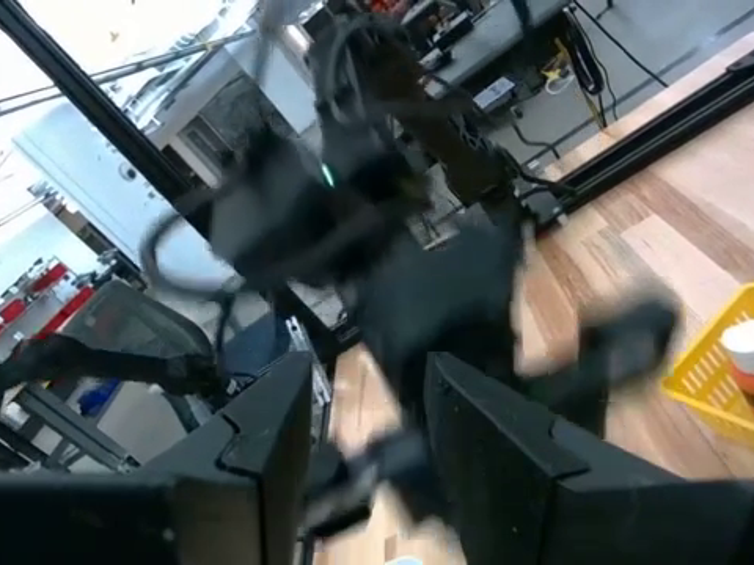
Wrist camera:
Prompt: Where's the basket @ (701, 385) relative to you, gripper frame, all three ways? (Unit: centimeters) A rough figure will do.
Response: right 27, then down 15, then forward 23

